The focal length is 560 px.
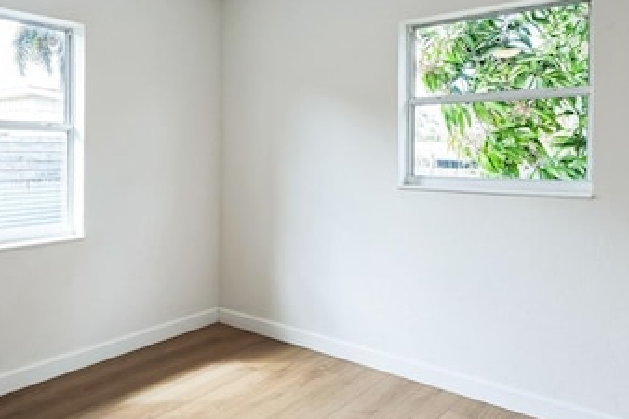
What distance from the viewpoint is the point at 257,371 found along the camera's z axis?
3331 mm

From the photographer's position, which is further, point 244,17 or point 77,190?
point 244,17

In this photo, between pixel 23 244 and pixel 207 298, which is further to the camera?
pixel 207 298

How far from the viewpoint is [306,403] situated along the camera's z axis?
9.77ft

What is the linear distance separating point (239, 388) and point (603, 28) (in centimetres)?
249

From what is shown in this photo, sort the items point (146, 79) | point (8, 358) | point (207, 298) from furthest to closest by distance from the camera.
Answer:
point (207, 298) → point (146, 79) → point (8, 358)

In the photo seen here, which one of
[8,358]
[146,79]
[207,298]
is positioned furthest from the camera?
[207,298]

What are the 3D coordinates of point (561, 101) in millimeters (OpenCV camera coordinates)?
(1166, -538, 2961)

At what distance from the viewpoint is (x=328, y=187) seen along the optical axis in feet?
11.8

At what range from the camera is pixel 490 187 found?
3.15 meters

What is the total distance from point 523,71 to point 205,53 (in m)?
2.06

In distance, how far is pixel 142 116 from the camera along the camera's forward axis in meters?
3.46

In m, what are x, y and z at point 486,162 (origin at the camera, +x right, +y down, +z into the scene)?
(0.89, -0.26, 3.20)

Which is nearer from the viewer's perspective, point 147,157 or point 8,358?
point 8,358

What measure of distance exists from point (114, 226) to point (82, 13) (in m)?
1.30

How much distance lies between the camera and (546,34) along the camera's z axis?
2.99m

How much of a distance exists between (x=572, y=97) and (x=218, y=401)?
7.51ft

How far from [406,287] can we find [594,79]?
1.41 metres

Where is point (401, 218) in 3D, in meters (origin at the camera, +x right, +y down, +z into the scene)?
(0.47, 0.04, 3.36)

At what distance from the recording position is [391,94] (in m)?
3.32

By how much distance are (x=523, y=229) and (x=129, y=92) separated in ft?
7.72

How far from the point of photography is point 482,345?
3169mm

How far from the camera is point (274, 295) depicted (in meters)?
3.92
